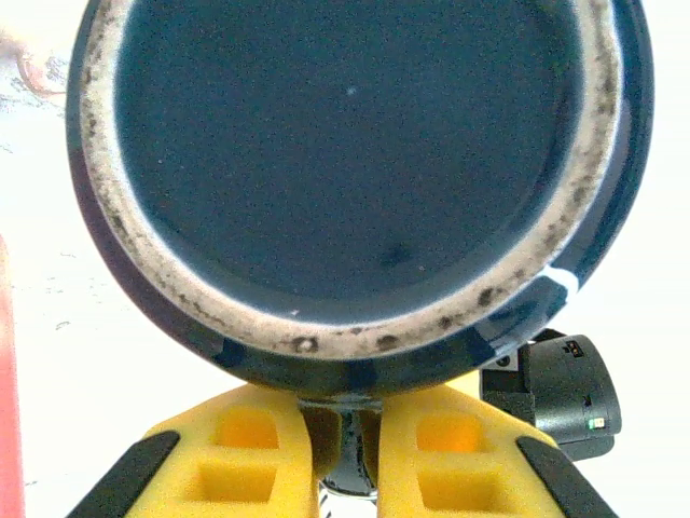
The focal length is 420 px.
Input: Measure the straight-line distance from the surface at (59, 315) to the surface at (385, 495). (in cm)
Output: 34.7 cm
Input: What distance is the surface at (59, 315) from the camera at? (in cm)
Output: 31.8 cm
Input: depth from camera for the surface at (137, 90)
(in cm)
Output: 6.4 cm
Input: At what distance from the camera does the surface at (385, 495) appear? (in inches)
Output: 2.0 in
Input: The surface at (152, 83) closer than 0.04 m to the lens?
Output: no
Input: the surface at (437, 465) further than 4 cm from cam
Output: yes
